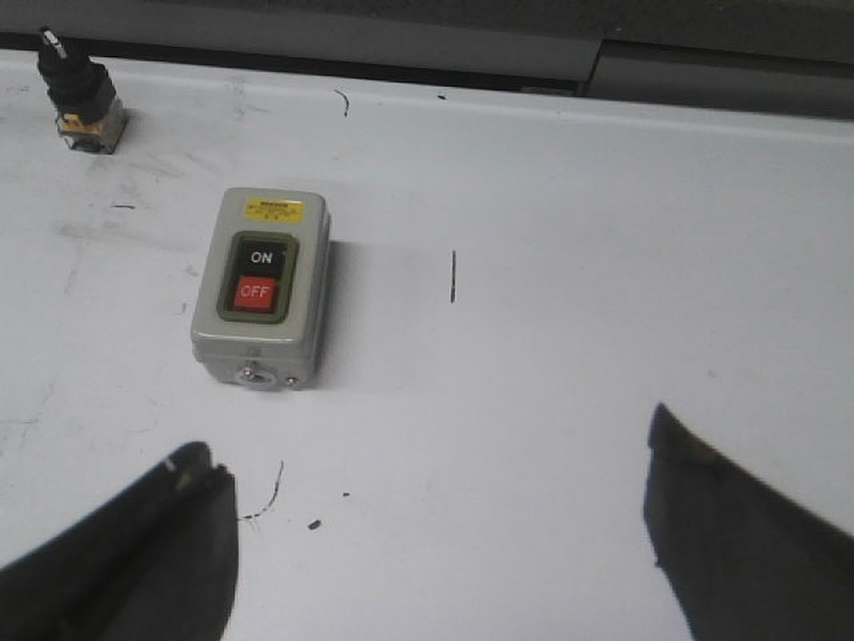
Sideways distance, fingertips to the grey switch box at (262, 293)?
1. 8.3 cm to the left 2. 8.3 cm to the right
1.
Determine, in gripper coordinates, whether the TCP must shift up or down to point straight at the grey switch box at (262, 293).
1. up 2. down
2.
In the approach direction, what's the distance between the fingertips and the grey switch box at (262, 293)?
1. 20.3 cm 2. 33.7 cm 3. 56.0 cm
1.
